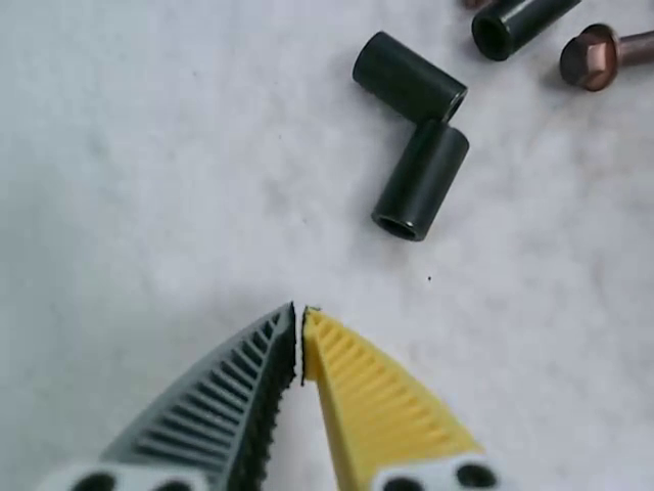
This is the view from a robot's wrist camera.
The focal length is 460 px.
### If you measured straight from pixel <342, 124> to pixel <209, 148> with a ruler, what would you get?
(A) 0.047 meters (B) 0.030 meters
A

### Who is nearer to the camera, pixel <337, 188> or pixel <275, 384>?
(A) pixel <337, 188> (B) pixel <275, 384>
B

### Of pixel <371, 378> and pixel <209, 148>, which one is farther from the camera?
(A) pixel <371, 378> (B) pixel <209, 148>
B

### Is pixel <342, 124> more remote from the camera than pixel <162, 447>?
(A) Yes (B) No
A

